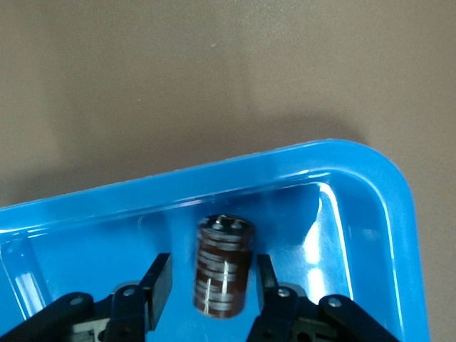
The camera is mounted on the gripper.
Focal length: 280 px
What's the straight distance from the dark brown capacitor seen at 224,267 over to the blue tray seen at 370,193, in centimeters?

around 7.5 cm

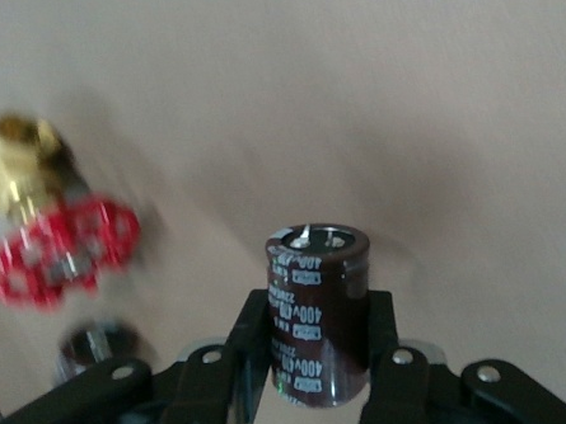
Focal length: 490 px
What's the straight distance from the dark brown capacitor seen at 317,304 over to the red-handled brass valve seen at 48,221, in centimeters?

around 9.9 cm

